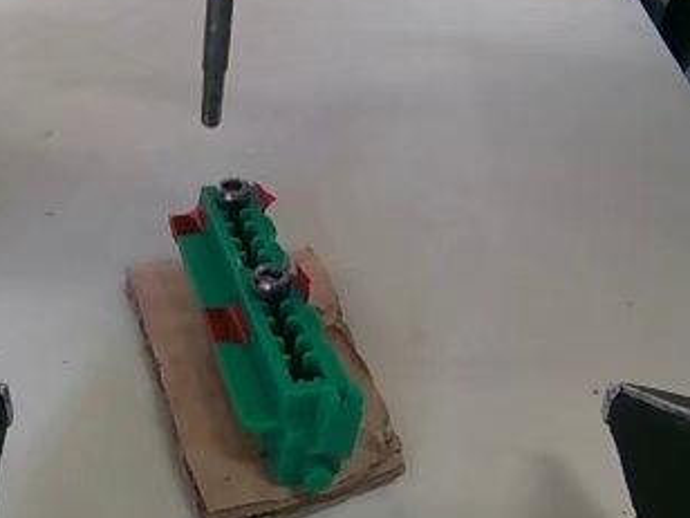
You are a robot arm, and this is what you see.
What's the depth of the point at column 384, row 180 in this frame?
That's 166 millimetres.
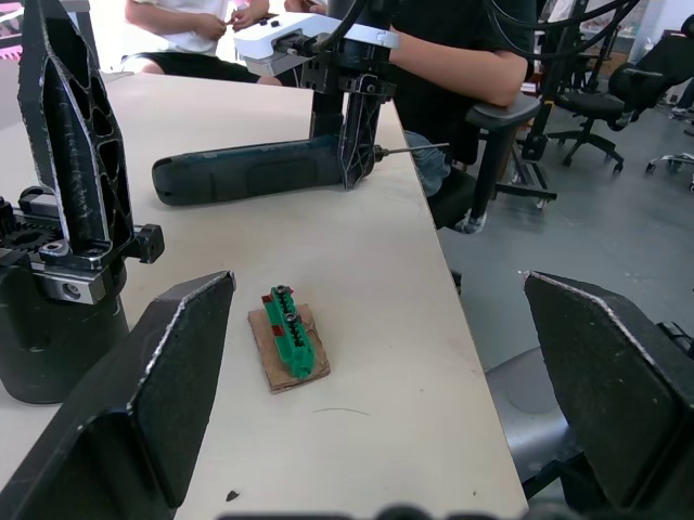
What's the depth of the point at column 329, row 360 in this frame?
That's 195 millimetres.
